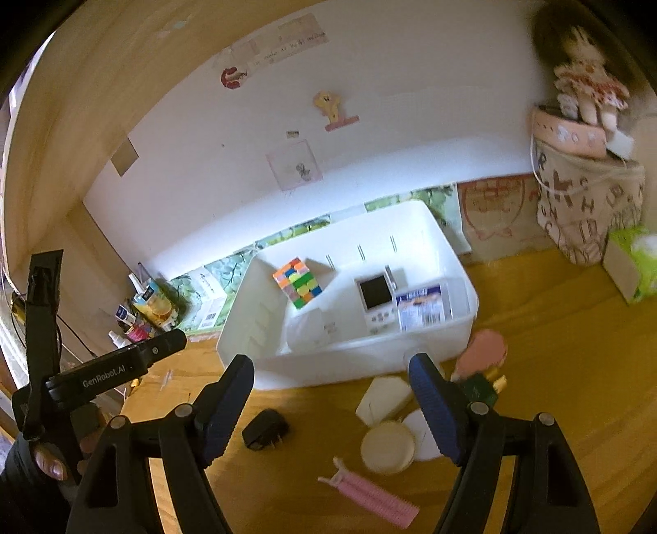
From this vantage point, how far off is the spot at column 489, row 456? I need it in centimetres. Number only. 4.9
Not the pixel distance, the real one: how far is the spot at column 115, row 321 from the spot at column 445, row 202? I need it in centimetres. Number only. 76.2
What distance is there between the spot at column 286, row 425 and the spot at column 167, row 265? I need it in centimetres. Number only. 48.3
